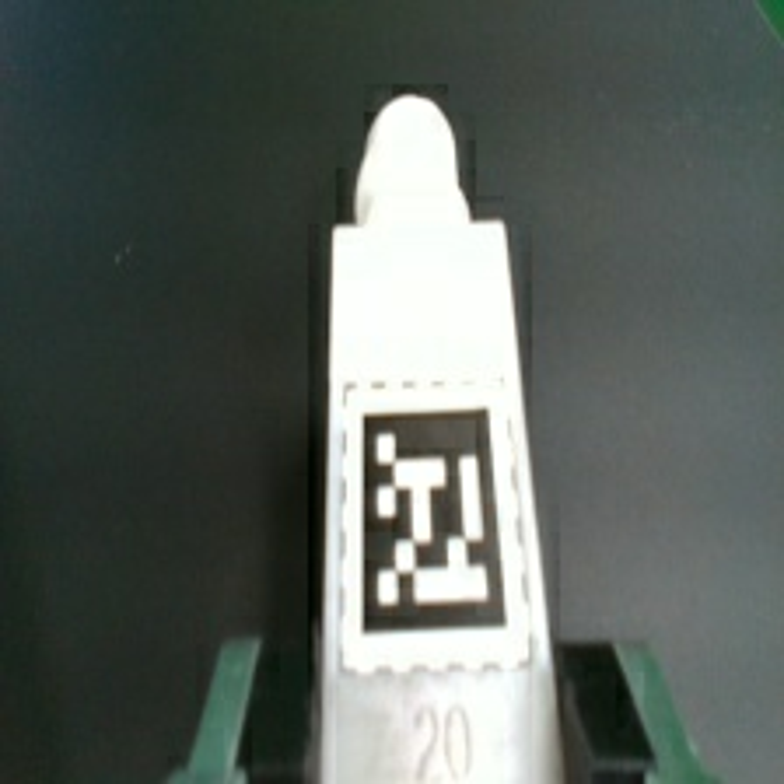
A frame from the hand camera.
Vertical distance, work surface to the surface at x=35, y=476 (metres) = 0.00
